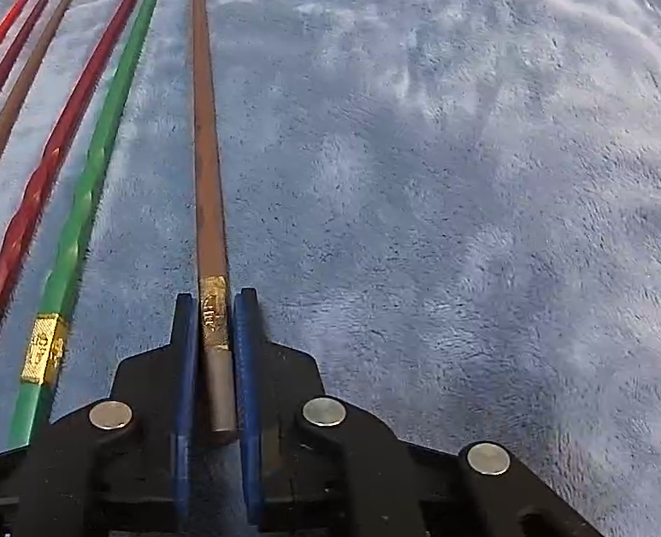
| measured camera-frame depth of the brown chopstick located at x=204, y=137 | 6 in |
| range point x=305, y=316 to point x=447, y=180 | 2 in |
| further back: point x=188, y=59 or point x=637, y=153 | point x=188, y=59 |
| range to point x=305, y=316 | 5 in |
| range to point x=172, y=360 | 4 in |
